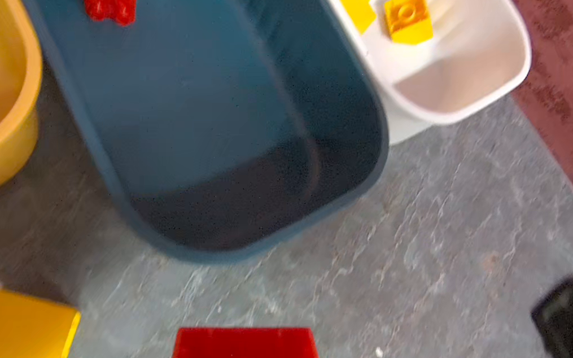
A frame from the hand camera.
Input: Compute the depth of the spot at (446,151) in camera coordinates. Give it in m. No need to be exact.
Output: Approximately 0.35 m
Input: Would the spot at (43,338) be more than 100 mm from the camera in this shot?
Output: Yes
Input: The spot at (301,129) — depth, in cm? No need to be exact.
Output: Approximately 29 cm
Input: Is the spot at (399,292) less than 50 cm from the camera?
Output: Yes
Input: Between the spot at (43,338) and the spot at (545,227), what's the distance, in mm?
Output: Approximately 400 mm
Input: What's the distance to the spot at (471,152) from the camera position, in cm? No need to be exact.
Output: Approximately 36 cm
